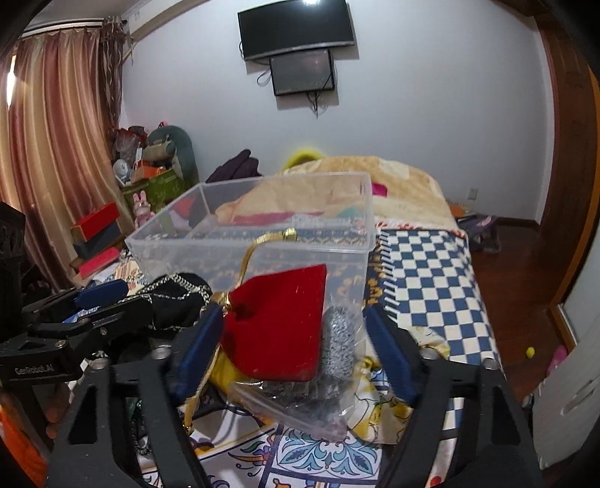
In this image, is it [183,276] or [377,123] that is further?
[377,123]

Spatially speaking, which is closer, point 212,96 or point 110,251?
point 110,251

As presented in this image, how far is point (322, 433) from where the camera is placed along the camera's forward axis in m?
0.110

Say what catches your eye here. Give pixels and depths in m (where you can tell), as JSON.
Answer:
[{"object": "red velvet pouch", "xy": [278, 323], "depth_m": 0.123}, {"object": "clear plastic bin", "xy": [261, 229]}]

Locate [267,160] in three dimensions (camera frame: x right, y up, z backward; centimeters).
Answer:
(-18.4, 64.8, -160.8)

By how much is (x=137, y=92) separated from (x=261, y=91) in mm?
1262

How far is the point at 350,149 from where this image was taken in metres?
1.442

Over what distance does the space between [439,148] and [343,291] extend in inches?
64.21

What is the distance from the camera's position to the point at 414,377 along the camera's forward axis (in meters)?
0.061

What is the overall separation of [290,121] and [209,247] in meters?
1.508

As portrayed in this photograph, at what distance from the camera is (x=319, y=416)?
4.37 inches

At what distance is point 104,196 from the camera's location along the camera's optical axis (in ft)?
4.445

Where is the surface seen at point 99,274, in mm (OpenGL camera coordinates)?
(-780, -101, -687)

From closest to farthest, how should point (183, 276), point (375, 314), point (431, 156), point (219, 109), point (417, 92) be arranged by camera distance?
point (375, 314)
point (183, 276)
point (417, 92)
point (431, 156)
point (219, 109)

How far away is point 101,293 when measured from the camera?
157mm

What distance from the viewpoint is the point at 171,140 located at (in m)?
1.493

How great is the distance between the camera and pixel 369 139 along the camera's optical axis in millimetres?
1369

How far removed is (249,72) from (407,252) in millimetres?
1651
